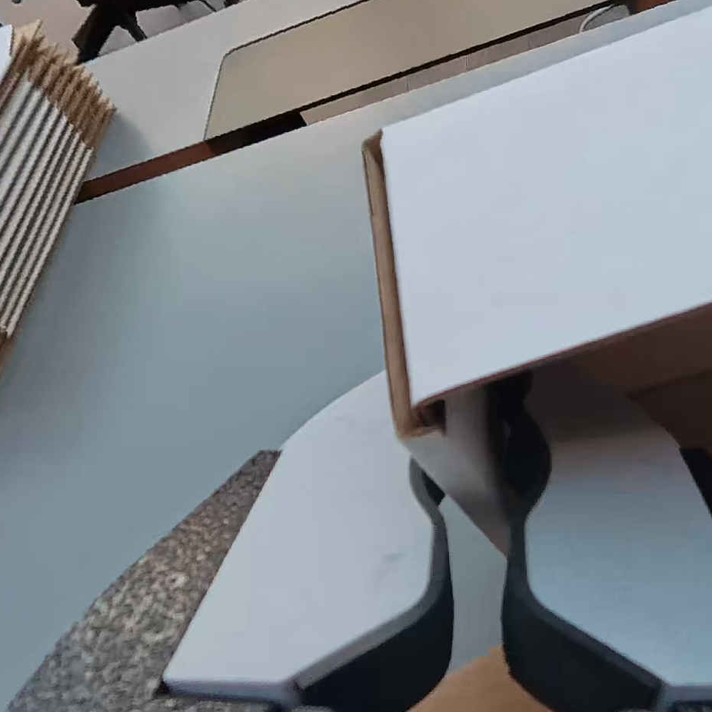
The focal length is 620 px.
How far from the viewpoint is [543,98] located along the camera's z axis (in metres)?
0.093

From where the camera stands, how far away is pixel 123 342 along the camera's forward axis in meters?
0.322

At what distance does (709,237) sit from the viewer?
0.218ft

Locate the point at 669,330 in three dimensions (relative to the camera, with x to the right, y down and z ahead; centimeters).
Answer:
(8.3, -0.7, 15.1)

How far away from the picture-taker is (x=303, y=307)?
0.927 ft

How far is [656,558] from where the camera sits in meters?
0.069

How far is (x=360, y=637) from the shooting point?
6.6cm

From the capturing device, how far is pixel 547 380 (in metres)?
0.105

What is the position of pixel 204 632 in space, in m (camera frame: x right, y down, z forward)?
(-0.016, 0.030, 0.070)

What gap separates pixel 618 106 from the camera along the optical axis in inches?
3.34

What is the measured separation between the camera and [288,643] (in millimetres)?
67
